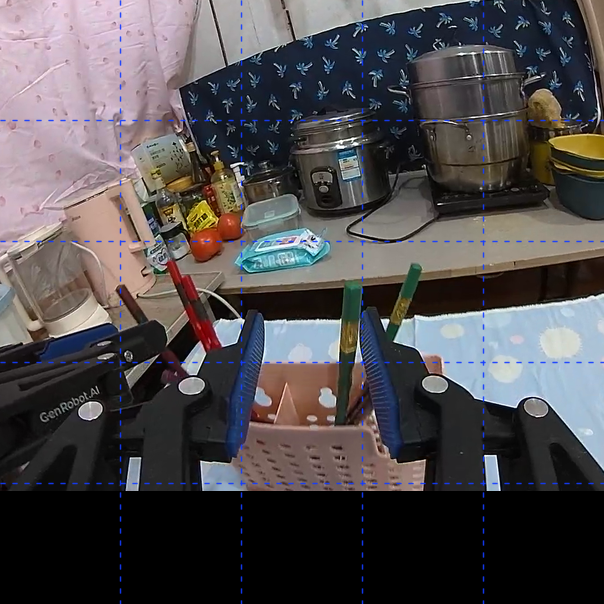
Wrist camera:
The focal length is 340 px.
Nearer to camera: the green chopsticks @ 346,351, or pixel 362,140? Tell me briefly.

Depth-wise, of the green chopsticks @ 346,351 and pixel 362,140, the nearer is the green chopsticks @ 346,351.

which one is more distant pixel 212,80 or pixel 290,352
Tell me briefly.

Between pixel 290,352 and pixel 212,80, the one that lies farther from the camera is pixel 212,80.

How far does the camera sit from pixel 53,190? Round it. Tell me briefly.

Pixel 53,190 is at a depth of 27 inches.

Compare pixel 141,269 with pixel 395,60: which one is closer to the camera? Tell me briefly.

Of pixel 141,269 and pixel 395,60, the one in front from the camera's view is pixel 141,269.

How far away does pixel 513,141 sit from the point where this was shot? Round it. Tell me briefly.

The distance from the camera to pixel 513,141 is 25 inches.

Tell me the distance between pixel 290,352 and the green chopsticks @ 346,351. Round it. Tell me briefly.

The green chopsticks @ 346,351 lies at a distance from pixel 290,352 of about 13 inches.

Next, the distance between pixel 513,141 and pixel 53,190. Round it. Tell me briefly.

The direct distance between pixel 513,141 and pixel 53,190 works out to 43 inches.

